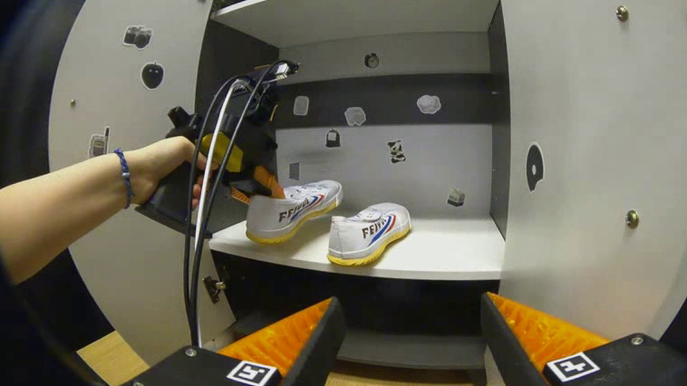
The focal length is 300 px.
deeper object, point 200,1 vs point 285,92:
Point 285,92
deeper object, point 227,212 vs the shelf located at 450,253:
Point 227,212
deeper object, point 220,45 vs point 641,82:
Point 220,45
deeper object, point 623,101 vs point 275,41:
Point 275,41
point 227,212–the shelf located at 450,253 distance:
41.1cm
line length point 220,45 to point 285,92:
23.8cm
